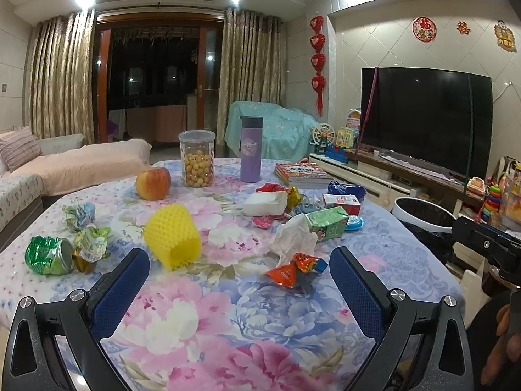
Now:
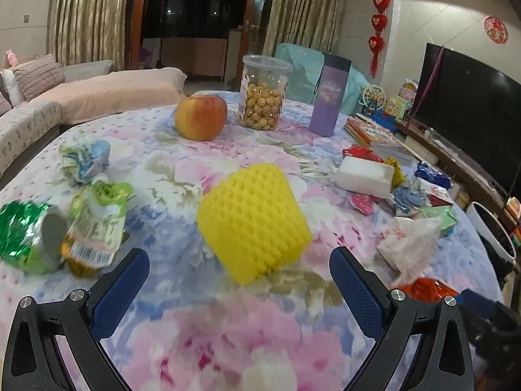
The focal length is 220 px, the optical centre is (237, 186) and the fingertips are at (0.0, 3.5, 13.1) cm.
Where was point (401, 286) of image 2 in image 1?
[282, 265]
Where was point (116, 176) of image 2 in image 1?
[100, 225]
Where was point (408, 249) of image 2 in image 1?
[279, 240]
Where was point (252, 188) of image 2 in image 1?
[165, 216]
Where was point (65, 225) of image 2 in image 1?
[72, 249]
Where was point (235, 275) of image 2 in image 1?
[166, 266]
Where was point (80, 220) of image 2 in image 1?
[83, 241]
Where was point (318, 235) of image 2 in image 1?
[223, 244]
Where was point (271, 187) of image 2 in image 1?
[176, 214]
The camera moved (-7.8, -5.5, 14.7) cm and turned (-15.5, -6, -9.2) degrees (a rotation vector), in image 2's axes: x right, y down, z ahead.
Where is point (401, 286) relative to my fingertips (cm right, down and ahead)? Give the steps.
Match in image 1: (282, 265)
Lens distortion: too large to triangulate
Estimated depth: about 15.4 cm
Right of the camera: about 16.2 cm
Down from the camera: about 9.8 cm
From the fingertips = (right, down, depth) - fingertips = (16.2, 9.8, 15.4) - (0.0, 3.5, 13.1) = (16.2, 6.3, 2.3) cm
Would the fingertips close on that exact spot? no
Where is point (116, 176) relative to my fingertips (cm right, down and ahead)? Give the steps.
Match in image 1: (100, 225)
Lens distortion: too large to triangulate
Estimated depth: about 24.7 cm
Right of the camera: about -15.3 cm
Down from the camera: about -1.2 cm
From the fingertips = (right, down, depth) - fingertips = (-15.3, -1.2, 24.7) - (0.0, 3.5, 13.1) = (-15.3, -4.7, 11.6) cm
Would the fingertips close on that exact spot? no
